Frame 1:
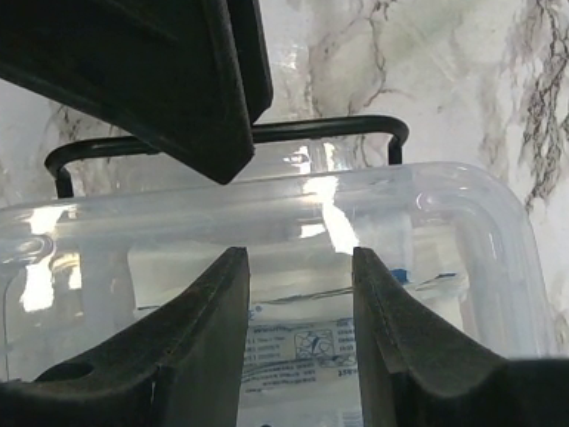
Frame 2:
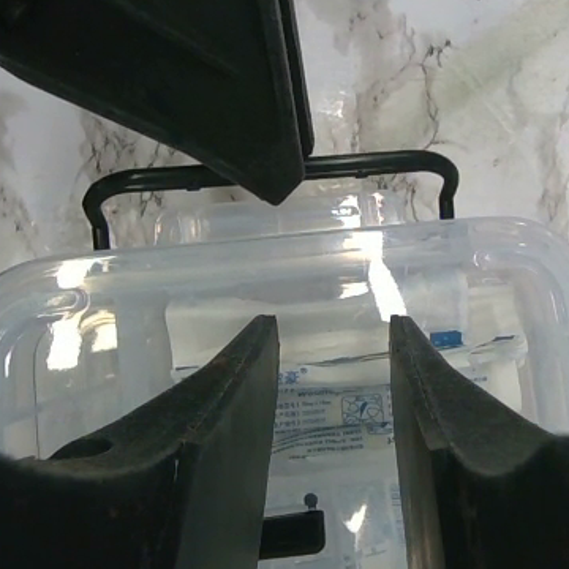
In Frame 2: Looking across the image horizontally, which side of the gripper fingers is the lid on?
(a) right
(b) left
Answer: b
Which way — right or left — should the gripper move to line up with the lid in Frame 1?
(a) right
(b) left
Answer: b
